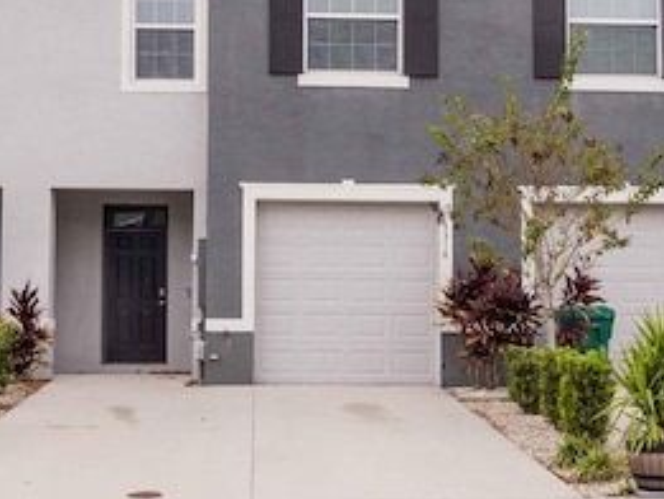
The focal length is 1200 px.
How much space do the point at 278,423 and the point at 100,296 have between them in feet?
20.0

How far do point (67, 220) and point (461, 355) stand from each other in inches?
260

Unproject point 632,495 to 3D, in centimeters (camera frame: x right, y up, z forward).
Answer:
(245, -201, 978)

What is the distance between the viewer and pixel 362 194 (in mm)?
16582

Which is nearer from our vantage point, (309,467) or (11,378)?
(309,467)

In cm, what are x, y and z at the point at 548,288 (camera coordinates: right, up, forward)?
(254, -47, 1411)

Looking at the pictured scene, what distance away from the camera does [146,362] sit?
720 inches

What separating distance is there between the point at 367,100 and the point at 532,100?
2.31 metres

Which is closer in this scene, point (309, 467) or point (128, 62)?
point (309, 467)

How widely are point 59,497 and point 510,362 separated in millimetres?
6459

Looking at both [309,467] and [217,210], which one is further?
[217,210]

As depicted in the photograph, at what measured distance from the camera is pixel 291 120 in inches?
654

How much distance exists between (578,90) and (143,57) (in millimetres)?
6236

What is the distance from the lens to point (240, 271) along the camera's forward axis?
53.7ft

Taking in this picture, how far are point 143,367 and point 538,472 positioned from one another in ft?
29.1

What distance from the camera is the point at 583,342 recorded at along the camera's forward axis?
15.2 m

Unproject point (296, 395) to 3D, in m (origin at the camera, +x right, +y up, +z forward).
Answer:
(-0.46, -1.88, 15.33)

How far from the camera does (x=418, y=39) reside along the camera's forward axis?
658 inches

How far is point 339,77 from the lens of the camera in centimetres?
1668

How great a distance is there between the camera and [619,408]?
10.6m

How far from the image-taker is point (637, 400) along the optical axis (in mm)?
10044
